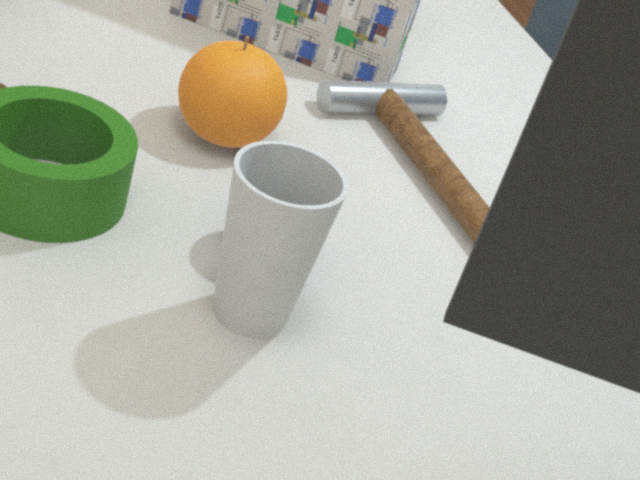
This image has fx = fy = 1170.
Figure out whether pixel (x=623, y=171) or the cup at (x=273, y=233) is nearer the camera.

pixel (x=623, y=171)

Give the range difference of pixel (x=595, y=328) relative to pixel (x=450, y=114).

-478mm

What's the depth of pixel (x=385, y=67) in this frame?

991mm

